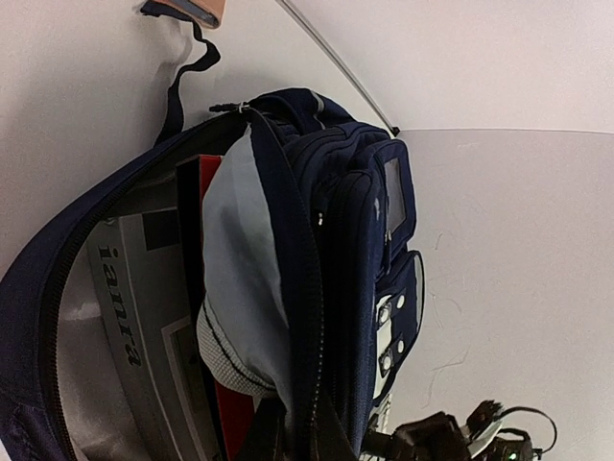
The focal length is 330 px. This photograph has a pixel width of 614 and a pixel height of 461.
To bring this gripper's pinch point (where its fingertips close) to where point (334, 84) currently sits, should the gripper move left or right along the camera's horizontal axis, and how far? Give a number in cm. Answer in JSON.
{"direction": "right", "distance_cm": 5.3}

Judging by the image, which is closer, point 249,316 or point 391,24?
point 249,316

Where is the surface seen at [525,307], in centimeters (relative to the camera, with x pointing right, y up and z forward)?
(56.8, -20.9, 66.7)

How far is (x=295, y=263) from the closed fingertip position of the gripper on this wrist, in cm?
4.0

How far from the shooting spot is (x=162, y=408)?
0.533ft

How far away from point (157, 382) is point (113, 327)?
4.4cm

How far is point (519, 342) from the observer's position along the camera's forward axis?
664mm

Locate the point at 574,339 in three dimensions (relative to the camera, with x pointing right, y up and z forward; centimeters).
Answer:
(69.6, -29.0, 58.6)

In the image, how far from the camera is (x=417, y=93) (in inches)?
24.49

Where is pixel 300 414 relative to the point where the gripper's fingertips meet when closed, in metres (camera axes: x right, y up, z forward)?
(0.000, 0.005, -0.023)

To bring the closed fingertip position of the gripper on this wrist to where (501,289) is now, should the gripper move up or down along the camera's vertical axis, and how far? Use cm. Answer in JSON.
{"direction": "down", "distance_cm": 11.2}

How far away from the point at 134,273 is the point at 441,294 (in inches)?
31.29

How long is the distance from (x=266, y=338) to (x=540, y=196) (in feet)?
2.804

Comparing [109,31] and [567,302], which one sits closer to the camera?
[109,31]

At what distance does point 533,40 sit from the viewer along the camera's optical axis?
0.359 meters

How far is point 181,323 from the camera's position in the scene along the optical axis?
0.172m

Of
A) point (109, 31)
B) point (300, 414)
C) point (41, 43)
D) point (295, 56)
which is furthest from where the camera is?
point (295, 56)

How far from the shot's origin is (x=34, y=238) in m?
0.132

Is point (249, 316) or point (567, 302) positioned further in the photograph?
point (567, 302)

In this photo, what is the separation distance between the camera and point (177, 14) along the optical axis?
205 millimetres

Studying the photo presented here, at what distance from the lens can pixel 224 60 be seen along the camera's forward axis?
264 mm

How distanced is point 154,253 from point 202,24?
194mm

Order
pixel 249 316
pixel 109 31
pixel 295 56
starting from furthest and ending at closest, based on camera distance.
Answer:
pixel 295 56 > pixel 109 31 > pixel 249 316

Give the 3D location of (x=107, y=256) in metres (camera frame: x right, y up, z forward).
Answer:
(-0.103, -0.017, 0.155)

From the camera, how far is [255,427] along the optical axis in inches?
2.57

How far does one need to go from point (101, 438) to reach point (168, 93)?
0.252 meters

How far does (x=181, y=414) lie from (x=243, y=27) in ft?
1.090
